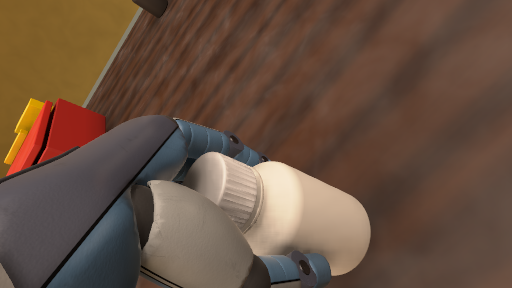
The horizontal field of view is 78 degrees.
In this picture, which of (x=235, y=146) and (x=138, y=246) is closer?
(x=138, y=246)

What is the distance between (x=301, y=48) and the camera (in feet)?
0.953

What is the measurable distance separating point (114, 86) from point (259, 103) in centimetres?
58.9

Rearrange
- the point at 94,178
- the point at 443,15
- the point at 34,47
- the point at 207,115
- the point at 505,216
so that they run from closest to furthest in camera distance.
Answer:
the point at 94,178
the point at 505,216
the point at 443,15
the point at 207,115
the point at 34,47

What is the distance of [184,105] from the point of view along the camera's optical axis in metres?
0.434

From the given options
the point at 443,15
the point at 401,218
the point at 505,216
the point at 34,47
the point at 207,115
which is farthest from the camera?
the point at 34,47

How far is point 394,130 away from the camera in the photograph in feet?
0.639

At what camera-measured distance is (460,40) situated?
0.606 feet

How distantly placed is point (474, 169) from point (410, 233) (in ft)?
0.148

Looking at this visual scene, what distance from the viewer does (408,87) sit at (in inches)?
7.80

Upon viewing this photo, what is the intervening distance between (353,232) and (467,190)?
0.063m

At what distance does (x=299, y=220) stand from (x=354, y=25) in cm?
19.0

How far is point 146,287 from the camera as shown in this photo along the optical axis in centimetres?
33.9

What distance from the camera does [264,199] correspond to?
12.2 cm

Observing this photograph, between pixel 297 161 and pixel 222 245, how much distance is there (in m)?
0.167

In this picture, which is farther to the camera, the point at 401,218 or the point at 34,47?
the point at 34,47

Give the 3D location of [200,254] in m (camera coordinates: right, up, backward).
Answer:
(-0.014, -0.028, -0.079)

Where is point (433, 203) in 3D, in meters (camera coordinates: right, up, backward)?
(0.092, -0.031, -0.164)

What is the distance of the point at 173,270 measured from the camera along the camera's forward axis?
0.253 feet

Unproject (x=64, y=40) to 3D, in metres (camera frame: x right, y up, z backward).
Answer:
(-3.221, 1.741, -5.317)

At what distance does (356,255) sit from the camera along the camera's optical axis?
149mm

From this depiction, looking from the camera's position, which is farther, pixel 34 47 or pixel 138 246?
pixel 34 47

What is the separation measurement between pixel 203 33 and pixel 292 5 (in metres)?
0.191
